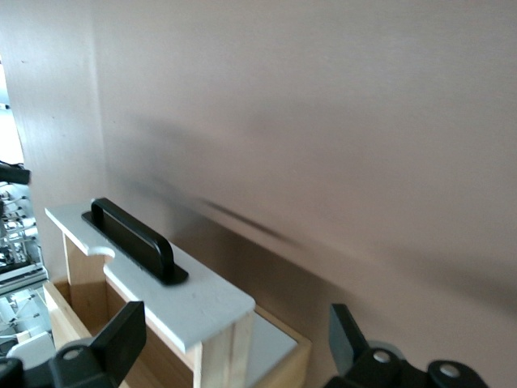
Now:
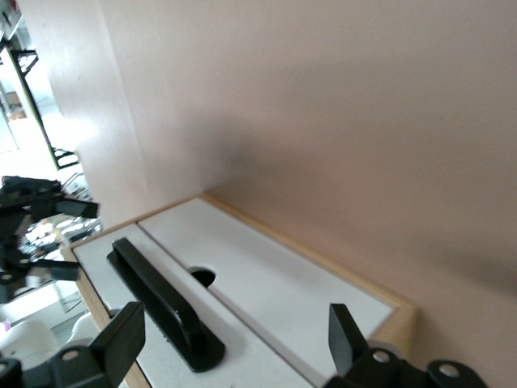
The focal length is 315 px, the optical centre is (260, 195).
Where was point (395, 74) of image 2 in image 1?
[304, 207]
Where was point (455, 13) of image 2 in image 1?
[331, 189]
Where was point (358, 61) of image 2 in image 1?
[285, 193]
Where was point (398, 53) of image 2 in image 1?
[306, 197]
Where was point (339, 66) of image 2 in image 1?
[275, 192]
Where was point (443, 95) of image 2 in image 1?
[326, 225]
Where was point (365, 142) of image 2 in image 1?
[286, 238]
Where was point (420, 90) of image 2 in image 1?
[316, 219]
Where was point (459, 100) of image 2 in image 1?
[332, 229]
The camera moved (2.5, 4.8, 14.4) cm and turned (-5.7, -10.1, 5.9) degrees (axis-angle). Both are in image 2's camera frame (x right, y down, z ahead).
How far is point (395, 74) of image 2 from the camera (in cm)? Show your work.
In image 1: (304, 207)
Lens distortion: small
With the camera's turn undone = (304, 207) rotated by (5.7, 10.1, -5.9) degrees = (362, 168)
Shift in y = 168 − 74 = 94 px
Pixels from centre = 168 − 195 = -27 px
Depth = (focal length × move down − pixels from centre × move ahead) / shift = (315 × 4.8 − (-27) × 14.4) / 94 = (1512 − (-388.8)) / 94 = 1900.8 / 94 = 20.2 cm
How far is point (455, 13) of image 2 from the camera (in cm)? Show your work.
In image 1: (331, 189)
Lens distortion: small
With the camera's turn undone = (331, 189) rotated by (5.7, 10.1, -5.9) degrees = (390, 145)
Shift in y = 145 − 13 = 132 px
Pixels from centre = 145 − 195 = -50 px
Depth = (focal length × move down − pixels from centre × move ahead) / shift = (315 × 4.8 − (-50) × 14.4) / 132 = (1512 − (-720)) / 132 = 2232 / 132 = 16.9 cm
